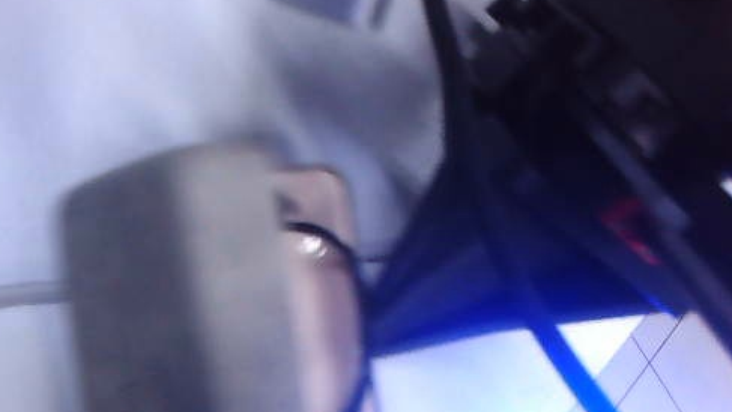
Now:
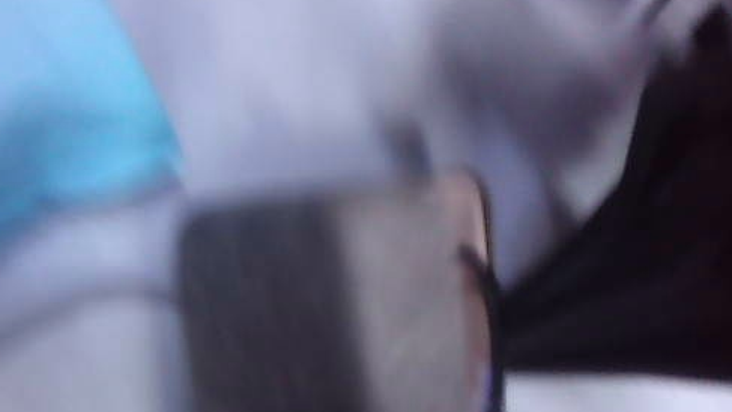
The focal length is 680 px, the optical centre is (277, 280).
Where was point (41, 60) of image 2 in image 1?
out of view
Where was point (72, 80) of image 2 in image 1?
out of view
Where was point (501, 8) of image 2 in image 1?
hidden
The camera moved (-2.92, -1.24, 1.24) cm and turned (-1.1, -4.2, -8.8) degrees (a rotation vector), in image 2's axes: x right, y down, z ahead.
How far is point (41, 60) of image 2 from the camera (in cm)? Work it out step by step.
Same point in image 1: out of view, so can't triangulate
Estimated depth ≈ 11.7 cm
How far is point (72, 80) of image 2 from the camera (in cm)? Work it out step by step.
Same point in image 1: out of view, so can't triangulate
Estimated depth ≈ 12.1 cm
